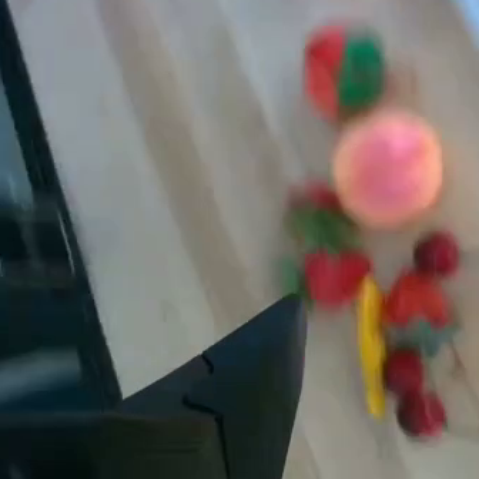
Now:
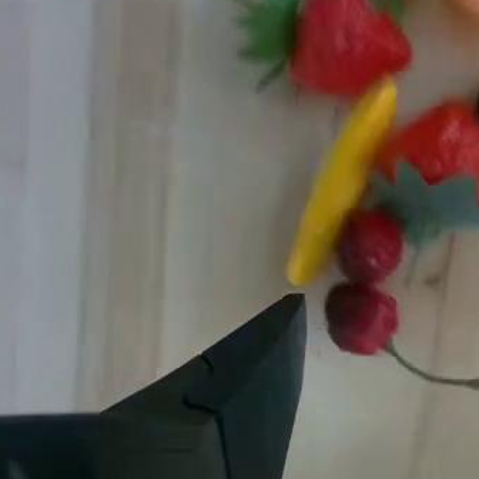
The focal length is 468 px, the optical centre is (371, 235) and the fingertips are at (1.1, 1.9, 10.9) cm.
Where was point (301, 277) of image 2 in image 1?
[377, 408]
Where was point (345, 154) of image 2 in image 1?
[365, 329]
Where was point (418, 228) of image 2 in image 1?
[426, 347]
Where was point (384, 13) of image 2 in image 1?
[344, 255]
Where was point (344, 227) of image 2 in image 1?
[384, 370]
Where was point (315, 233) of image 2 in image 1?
[372, 381]
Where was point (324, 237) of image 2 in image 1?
[377, 381]
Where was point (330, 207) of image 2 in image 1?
[373, 363]
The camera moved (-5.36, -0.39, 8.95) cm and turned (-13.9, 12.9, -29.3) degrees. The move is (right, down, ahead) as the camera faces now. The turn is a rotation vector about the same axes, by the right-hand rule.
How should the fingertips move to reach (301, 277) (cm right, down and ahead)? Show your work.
In image 1: (377, 408)
Lens distortion: small
With the camera's turn undone = (377, 408) rotated by (13.9, -12.9, 29.3) degrees = (220, 251)
Shift in x = 220 − 301 = -81 px
Pixels from centre = 220 − 371 = -151 px
Depth = (focal length × move right − pixels from centre × move ahead) / shift = (468 × (-5.36) − (-151) × 8.95) / (-81) = (-2508.48 − (-1351.45)) / (-81) = -1157.03 / (-81) = 14.3 cm
Right of the camera = (x − centre x) × depth / focal length = (301 − 371) × 14.3 / 468 = -2.1 cm
Down from the camera = (y − centre y) × depth / focal length = (277 − 235) × 14.3 / 468 = 1.3 cm
From the fingertips = (right, down, depth) − fingertips = (-2.1, 1.3, 14.3) − (1.1, 1.9, 10.9) = (-3.2, -0.6, 3.4) cm
Between the fingers? no
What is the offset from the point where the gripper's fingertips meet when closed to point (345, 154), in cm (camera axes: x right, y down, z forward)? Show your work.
In image 1: (365, 329)
Lens distortion: small
With the camera's turn undone = (365, 329) rotated by (13.9, -12.9, 29.3) degrees = (245, 178)
Shift in x = 245 − 345 = -100 px
Pixels from centre = 245 − 371 = -126 px
Depth = (focal length × move right − pixels from centre × move ahead) / shift = (468 × (-5.36) − (-126) × 8.95) / (-100) = (-2508.48 − (-1127.7)) / (-100) = -1380.78 / (-100) = 13.8 cm
Right of the camera = (x − centre x) × depth / focal length = (345 − 371) × 13.8 / 468 = -0.8 cm
Down from the camera = (y − centre y) × depth / focal length = (154 − 235) × 13.8 / 468 = -2.4 cm
From the fingertips = (right, down, depth) − fingertips = (-0.8, -2.4, 13.8) − (1.1, 1.9, 10.9) = (-1.9, -4.3, 2.9) cm
Between the fingers? no
